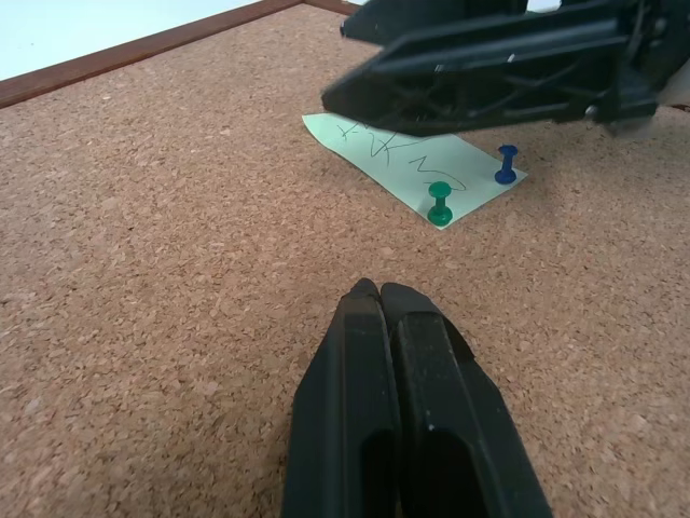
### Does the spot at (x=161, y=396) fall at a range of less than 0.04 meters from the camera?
no

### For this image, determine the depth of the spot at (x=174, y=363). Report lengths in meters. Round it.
Around 0.10 meters.

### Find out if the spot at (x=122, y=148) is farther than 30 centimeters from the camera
no

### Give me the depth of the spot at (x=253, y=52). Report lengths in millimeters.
It's 223 millimeters away.

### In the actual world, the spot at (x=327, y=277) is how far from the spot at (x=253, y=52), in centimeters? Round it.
Approximately 16 centimeters.

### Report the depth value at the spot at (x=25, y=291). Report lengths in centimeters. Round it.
That's 11 centimeters.

